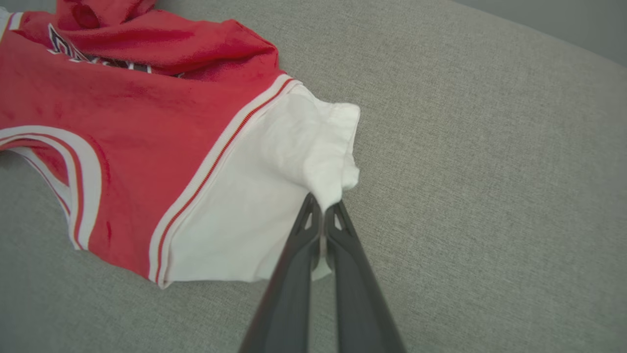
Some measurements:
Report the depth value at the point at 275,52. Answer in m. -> I'd estimate 0.201 m.
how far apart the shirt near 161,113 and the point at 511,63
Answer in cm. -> I get 30.8 cm.
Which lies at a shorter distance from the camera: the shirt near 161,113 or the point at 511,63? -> The shirt near 161,113 is in front.
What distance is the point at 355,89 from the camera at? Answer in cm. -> 20.2 cm or so.
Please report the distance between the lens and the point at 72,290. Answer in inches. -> 6.6 in from the camera.
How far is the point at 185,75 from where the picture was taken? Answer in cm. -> Maybe 19.2 cm.
